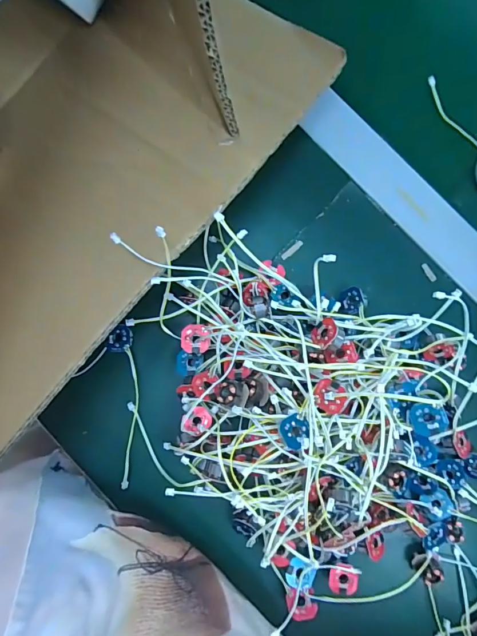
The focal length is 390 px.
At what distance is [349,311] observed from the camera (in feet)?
0.915

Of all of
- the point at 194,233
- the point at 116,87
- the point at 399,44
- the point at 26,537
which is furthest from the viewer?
the point at 399,44

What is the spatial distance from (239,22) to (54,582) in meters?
0.329

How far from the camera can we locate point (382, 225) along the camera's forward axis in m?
0.298

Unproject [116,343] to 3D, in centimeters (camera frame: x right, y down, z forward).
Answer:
(-8.7, 1.8, 27.7)

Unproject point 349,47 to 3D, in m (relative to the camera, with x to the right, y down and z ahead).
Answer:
(0.122, -0.297, 0.428)

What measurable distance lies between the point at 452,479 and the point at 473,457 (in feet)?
0.071

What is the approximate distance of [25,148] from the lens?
263 mm

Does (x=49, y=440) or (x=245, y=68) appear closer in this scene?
(x=245, y=68)

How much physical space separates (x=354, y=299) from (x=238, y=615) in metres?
0.202

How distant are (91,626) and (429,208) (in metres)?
0.324

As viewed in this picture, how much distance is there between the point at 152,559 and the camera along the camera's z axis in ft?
0.665

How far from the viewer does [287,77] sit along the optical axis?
0.250 meters

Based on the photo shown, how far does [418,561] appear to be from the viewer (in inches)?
10.60

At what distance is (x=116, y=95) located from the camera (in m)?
0.269

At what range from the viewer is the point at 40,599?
0.495 feet

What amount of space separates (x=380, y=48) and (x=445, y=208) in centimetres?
24.0

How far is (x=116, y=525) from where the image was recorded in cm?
20.4

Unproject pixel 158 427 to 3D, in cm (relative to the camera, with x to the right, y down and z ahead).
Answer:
(-5.8, 7.8, 27.8)

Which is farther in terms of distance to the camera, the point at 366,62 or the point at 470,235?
the point at 366,62

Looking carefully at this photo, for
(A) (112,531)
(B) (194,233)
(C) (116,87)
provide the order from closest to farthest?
(A) (112,531)
(B) (194,233)
(C) (116,87)

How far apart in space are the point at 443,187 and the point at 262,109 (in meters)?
0.274
